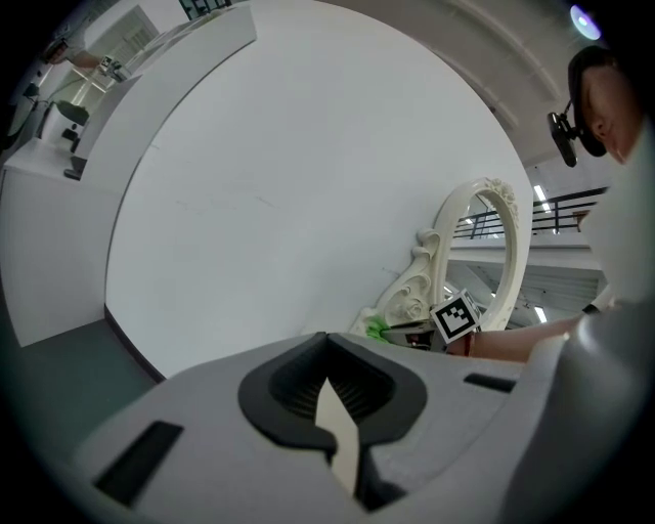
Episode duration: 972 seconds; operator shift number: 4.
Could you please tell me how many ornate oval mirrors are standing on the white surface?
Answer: One mirror
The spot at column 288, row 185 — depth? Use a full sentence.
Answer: The spot at column 288, row 185 appears at a camera distance of 0.42 m.
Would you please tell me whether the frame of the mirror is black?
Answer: No, the mirror's frame is white or cream.
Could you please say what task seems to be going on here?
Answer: Someone seems to be using hand-held grippers to handle a green item by a mirror on a white table.
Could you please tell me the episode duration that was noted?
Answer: 972 seconds
